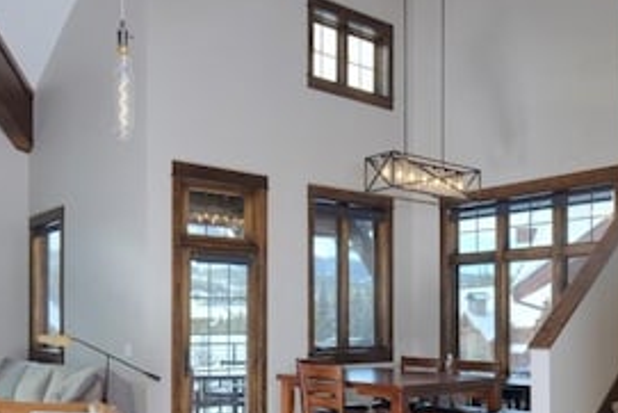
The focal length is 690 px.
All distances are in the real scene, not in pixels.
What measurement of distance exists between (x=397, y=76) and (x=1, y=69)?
13.7 feet

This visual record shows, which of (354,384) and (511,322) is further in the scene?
(511,322)

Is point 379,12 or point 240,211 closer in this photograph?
point 240,211

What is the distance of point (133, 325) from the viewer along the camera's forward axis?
557cm

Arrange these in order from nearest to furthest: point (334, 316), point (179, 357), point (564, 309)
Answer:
point (564, 309) → point (179, 357) → point (334, 316)

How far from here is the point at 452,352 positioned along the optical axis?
292 inches

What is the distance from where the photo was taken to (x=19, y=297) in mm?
7164

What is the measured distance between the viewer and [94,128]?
20.6 feet

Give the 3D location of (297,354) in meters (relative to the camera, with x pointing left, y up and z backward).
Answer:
(0.12, -1.42, -6.47)

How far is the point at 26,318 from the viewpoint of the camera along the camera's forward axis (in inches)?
282

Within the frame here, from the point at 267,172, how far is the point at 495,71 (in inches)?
103

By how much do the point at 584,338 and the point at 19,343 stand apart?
5533 millimetres

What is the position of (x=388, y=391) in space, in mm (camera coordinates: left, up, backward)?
(-531, -1271, -4679)

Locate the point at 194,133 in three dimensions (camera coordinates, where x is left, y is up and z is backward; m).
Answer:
(1.00, 0.61, -5.97)

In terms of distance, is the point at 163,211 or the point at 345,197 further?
the point at 345,197

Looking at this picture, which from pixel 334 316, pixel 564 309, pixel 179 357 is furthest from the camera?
pixel 334 316

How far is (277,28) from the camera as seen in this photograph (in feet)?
22.3

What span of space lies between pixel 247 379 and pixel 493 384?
2179 mm

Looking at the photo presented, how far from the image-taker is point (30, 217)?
288 inches

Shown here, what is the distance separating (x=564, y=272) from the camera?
22.3 ft

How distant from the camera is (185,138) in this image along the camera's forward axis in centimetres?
589

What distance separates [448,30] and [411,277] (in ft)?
8.70

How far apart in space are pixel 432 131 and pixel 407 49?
95 cm
